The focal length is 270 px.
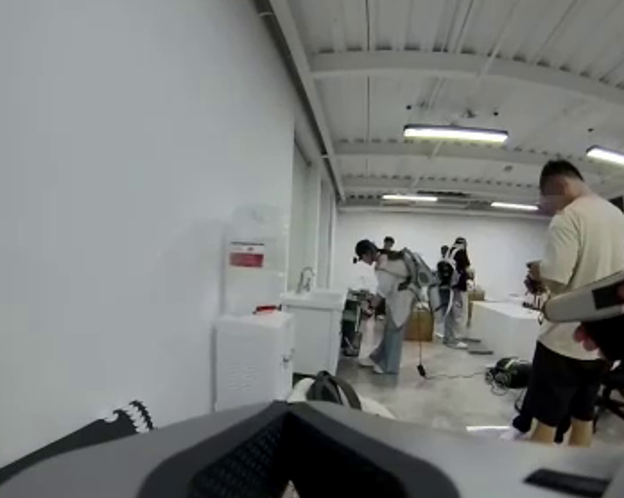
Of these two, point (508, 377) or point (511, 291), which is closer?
point (508, 377)

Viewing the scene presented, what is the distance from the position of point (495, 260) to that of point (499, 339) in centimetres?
181.2

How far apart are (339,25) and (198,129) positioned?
1551 millimetres

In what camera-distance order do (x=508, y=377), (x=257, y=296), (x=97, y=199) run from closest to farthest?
1. (x=97, y=199)
2. (x=257, y=296)
3. (x=508, y=377)

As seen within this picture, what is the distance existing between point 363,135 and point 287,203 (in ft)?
6.394

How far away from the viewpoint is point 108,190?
56.4cm

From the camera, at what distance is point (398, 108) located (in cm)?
281.0

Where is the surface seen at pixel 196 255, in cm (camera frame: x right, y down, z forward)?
(-43.7, 2.0, 96.3)

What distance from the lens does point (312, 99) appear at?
7.782 feet

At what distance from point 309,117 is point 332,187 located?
165.0 centimetres

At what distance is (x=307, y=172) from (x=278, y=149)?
189.2 centimetres

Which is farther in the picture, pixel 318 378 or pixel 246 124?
pixel 246 124

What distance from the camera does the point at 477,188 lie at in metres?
4.336

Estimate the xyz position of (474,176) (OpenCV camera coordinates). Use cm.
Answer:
(274.5, -123.4, 428.5)

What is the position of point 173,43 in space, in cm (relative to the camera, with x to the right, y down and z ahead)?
(-46.4, -74.7, 76.1)

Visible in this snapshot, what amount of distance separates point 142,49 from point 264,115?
108.9 cm

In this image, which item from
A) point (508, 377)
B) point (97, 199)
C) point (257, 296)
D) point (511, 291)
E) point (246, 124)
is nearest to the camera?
point (97, 199)

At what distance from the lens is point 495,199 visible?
445.4 cm

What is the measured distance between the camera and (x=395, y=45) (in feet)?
6.203

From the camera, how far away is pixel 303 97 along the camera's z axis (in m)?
2.671

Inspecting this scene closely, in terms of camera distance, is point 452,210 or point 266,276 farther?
point 452,210

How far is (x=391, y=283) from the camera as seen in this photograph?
2.487 meters

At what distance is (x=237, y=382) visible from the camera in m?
0.991
